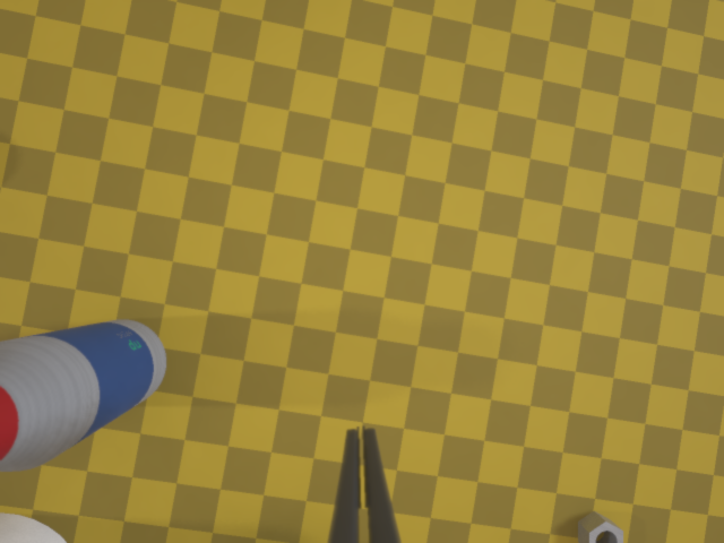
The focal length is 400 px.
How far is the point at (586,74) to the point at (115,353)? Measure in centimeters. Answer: 28.3
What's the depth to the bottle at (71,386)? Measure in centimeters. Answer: 13.8
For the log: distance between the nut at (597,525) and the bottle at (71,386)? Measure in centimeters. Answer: 26.0
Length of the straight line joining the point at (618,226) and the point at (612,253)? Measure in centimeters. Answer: 1.6
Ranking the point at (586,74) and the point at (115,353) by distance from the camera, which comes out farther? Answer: point at (586,74)
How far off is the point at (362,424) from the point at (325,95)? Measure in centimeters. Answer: 18.1
